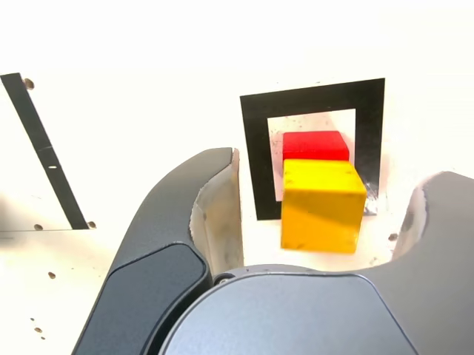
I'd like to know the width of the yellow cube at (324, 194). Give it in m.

0.040m

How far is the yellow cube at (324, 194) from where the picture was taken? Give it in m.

0.144m

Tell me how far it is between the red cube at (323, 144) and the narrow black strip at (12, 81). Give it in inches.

9.8in

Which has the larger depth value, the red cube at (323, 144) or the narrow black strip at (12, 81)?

The narrow black strip

